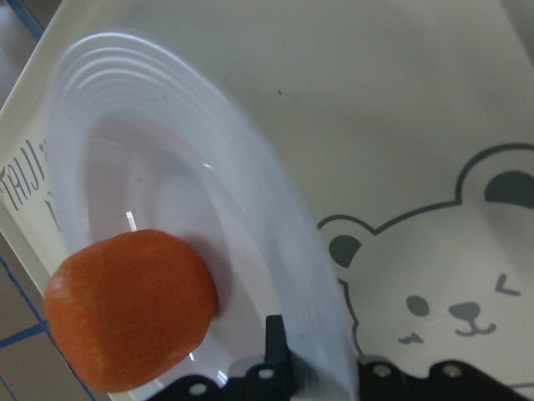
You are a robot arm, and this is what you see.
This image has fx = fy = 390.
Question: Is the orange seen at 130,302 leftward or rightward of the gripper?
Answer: The answer is left.

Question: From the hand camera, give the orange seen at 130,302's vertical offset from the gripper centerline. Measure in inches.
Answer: A correction of 0.6in up.

